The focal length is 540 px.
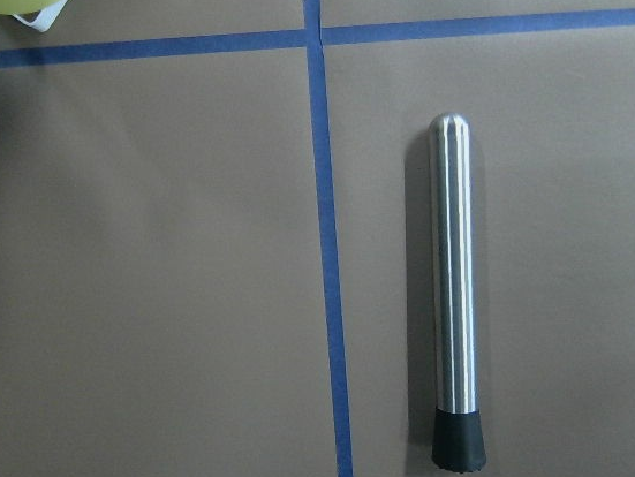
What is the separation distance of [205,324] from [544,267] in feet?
0.692

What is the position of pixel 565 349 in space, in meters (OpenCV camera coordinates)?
(0.156, 0.070, 0.337)

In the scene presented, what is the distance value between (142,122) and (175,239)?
0.070 meters

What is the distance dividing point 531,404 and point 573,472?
2.18 inches

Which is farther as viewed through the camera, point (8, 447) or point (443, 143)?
point (8, 447)

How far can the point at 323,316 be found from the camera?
0.328 m

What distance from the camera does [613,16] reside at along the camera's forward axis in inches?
12.49

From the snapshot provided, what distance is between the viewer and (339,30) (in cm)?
31.2

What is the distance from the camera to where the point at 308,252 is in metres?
0.324

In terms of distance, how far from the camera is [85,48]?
307 mm

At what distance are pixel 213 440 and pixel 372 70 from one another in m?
0.246

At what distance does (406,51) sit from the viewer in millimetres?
315

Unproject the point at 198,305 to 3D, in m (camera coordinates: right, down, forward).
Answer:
(-0.072, 0.041, 0.325)

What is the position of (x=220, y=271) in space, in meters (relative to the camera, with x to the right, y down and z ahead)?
(-0.058, 0.020, 0.323)

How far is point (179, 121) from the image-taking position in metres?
0.314

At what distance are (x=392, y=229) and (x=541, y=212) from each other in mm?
91

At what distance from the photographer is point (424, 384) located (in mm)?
335

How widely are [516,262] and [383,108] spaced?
124mm

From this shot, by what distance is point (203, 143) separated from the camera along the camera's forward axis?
0.316 metres
